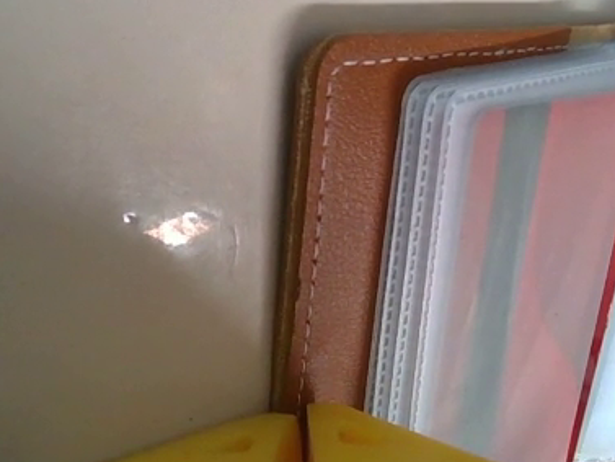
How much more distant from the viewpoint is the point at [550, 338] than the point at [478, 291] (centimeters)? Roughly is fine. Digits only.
2
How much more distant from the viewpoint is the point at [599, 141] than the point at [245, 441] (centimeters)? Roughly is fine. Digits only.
3
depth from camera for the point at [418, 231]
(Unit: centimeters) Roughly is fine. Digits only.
9
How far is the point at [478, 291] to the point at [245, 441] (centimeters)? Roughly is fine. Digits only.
4
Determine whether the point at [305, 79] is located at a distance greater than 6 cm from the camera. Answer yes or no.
yes
